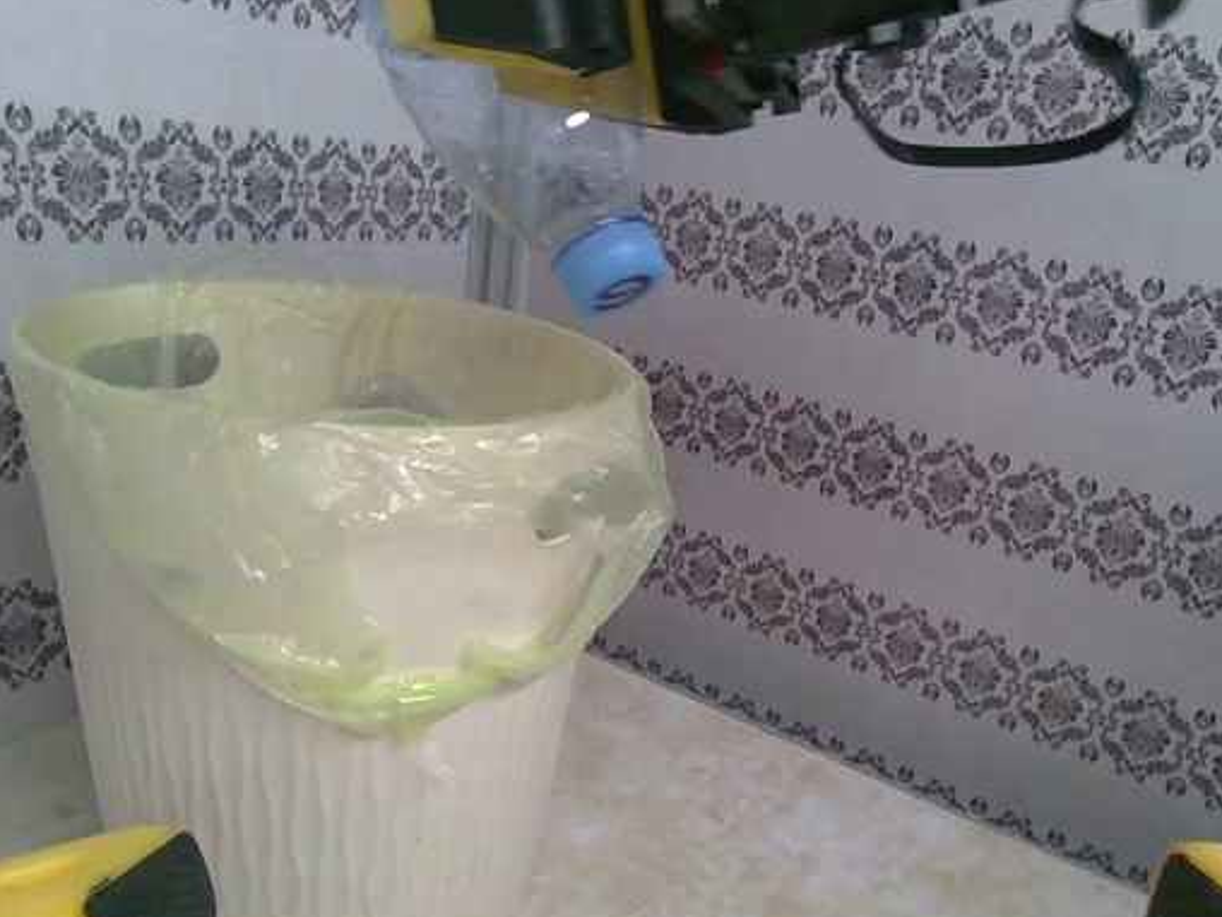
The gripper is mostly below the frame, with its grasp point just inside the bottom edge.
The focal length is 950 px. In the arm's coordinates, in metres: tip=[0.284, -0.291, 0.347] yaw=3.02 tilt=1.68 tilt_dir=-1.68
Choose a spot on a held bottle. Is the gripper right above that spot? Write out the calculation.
Held bottle: pixel (515, 143)
Going straight down, the gripper lands: below the image
Error right in the image ≈ -0.061 m
Error up in the image ≈ 0.233 m
Image right, in the arm's axes = (cos(yaw), sin(yaw)) = (cos(3.02), sin(3.02)) = (-0.993, 0.121)
Image up, in the arm's axes = (-sin(yaw), cos(yaw)) = (-0.121, -0.993)
Move = error right × image right + error up × image up = -0.061 × (-0.993, 0.121) + 0.233 × (-0.121, -0.993) = (0.032, -0.239) m
Target = tip + move = (0.284, -0.291) + (0.032, -0.239) = (0.316, -0.530) m
Length of the move = √(0.032² + (-0.239)²) = 0.241 m
Lined up (within 0.02 m)? 0.241 ≥ 0.02, so no
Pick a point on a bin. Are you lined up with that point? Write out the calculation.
Bin: pixel (301, 771)
Going straight down, the gripper lands: below the image
Error right in the image ≈ -0.122 m
Error up in the image ≈ 0.240 m
Image right, in the arm's axes = (cos(yaw), sin(yaw)) = (cos(3.02), sin(3.02)) = (-0.993, 0.121)
Image up, in the arm's axes = (-sin(yaw), cos(yaw)) = (-0.121, -0.993)
Move = error right × image right + error up × image up = -0.122 × (-0.993, 0.121) + 0.240 × (-0.121, -0.993) = (0.092, -0.253) m
Target = tip + move = (0.284, -0.291) + (0.092, -0.253) = (0.376, -0.544) m
Length of the move = √(0.092² + (-0.253)²) = 0.269 m
Lined up (within 0.02 m)? 0.269 ≥ 0.02, so no
